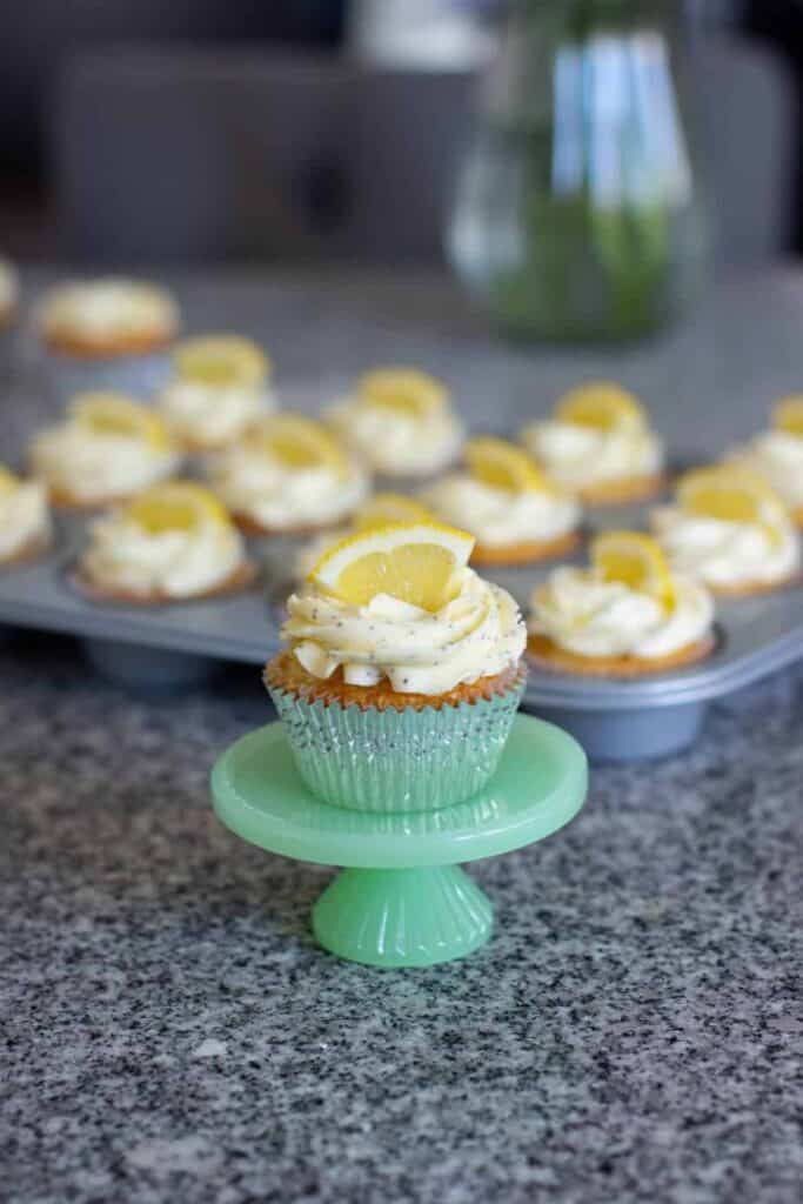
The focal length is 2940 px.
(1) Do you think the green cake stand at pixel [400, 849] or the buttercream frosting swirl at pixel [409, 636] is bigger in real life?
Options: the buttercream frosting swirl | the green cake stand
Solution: the green cake stand
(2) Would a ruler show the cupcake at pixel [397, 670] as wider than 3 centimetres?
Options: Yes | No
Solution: Yes
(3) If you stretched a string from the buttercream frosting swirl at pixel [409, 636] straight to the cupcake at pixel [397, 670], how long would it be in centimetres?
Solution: 1.0 centimetres.
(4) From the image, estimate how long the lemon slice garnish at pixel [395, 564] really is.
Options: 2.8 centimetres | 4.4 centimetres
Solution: 4.4 centimetres
